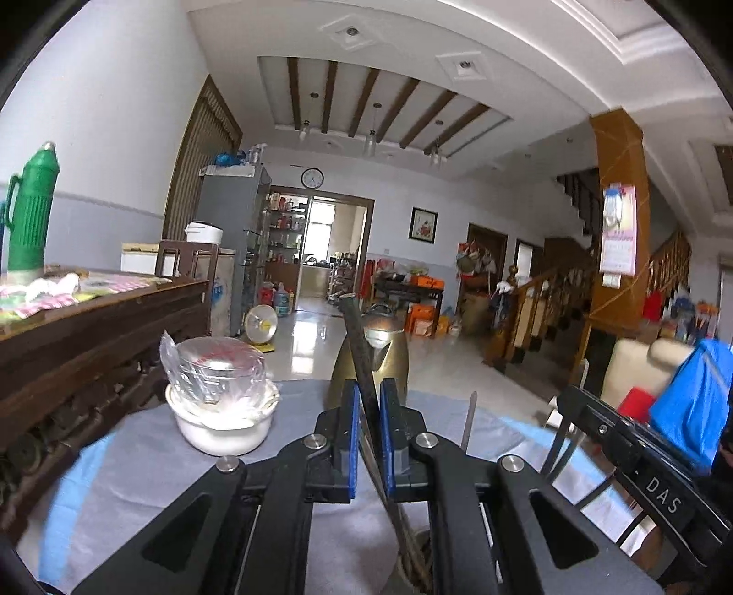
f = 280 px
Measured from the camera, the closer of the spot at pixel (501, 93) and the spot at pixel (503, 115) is the spot at pixel (501, 93).
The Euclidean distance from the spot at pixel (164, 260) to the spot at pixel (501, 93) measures 2.94m.
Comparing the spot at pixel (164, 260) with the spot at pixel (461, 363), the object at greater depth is the spot at pixel (461, 363).
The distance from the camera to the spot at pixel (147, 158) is 1.30m.
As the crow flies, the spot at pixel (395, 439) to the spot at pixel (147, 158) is 2.27m.
